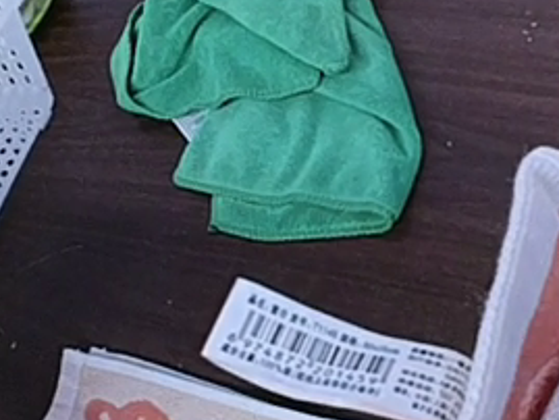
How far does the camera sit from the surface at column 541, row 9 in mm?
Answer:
about 406 mm
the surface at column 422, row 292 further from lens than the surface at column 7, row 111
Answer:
no
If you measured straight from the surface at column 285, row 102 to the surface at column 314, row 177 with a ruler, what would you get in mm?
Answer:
about 62 mm
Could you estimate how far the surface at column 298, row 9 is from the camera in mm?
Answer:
about 427 mm
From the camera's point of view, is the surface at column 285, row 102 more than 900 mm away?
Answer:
no
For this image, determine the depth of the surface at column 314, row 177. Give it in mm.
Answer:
about 389 mm
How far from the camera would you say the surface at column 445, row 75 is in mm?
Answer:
about 405 mm
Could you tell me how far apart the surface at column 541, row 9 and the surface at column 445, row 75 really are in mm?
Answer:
about 78 mm
